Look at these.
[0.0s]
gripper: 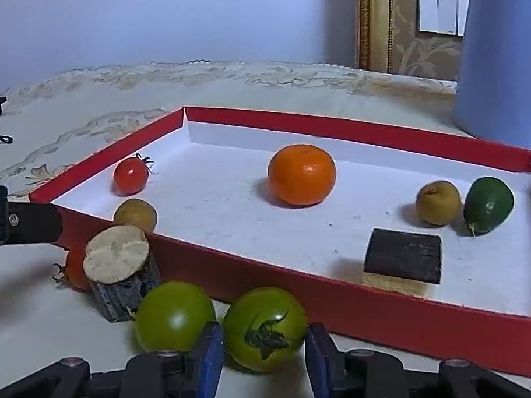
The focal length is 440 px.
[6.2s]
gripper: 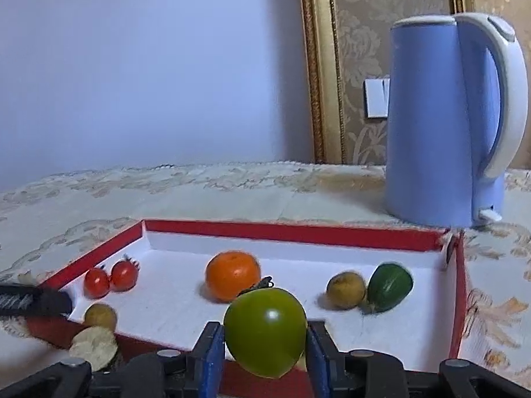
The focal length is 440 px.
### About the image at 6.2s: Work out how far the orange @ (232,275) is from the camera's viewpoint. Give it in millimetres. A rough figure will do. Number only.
337

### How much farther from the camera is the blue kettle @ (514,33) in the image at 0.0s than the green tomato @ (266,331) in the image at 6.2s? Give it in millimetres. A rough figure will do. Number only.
196

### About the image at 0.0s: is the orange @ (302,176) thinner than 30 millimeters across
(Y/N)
N

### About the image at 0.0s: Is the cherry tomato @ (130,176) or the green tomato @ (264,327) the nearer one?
green tomato

